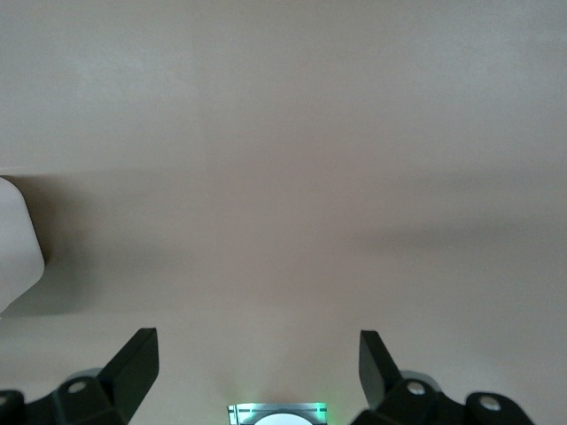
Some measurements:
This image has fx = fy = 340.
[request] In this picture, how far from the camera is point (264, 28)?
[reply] 47 centimeters, roughly.
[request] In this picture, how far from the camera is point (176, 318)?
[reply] 62 centimeters, roughly.
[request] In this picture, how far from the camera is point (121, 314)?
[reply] 63 centimeters, roughly.
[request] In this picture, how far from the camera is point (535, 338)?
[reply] 61 centimeters, roughly.
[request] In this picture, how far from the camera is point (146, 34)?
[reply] 48 centimeters, roughly.
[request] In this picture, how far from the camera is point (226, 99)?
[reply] 50 centimeters, roughly.
